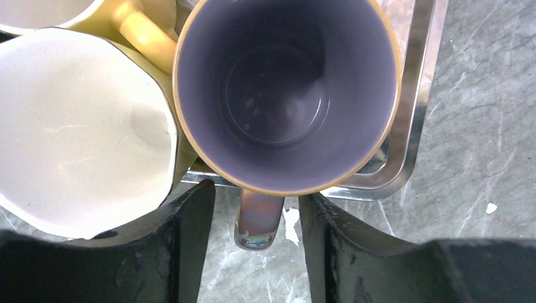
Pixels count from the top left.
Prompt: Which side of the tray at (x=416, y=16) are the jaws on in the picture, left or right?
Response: left

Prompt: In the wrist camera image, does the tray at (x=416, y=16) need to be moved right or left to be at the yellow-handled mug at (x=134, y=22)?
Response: left

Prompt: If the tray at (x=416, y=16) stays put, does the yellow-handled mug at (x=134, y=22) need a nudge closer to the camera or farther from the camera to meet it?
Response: farther

